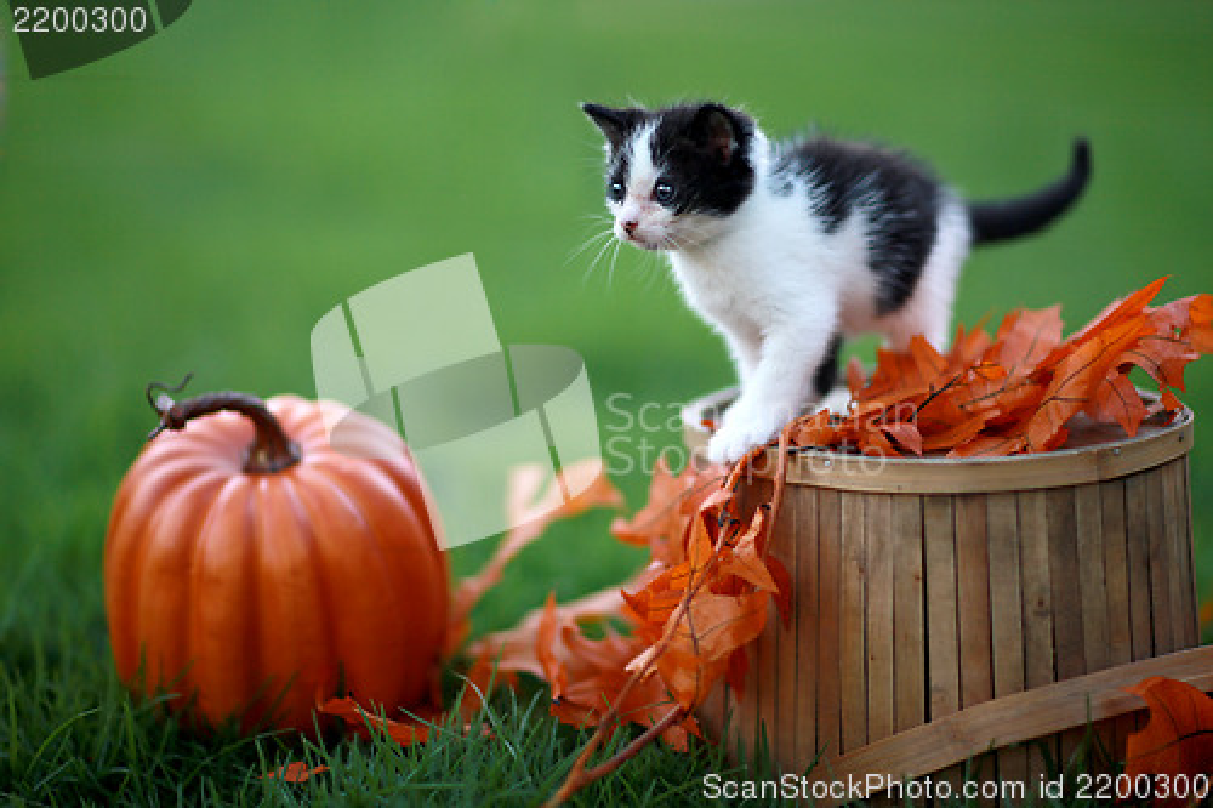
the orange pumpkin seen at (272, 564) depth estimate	808 millimeters
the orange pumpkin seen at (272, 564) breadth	170 millimeters
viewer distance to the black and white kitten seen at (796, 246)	792 millimeters
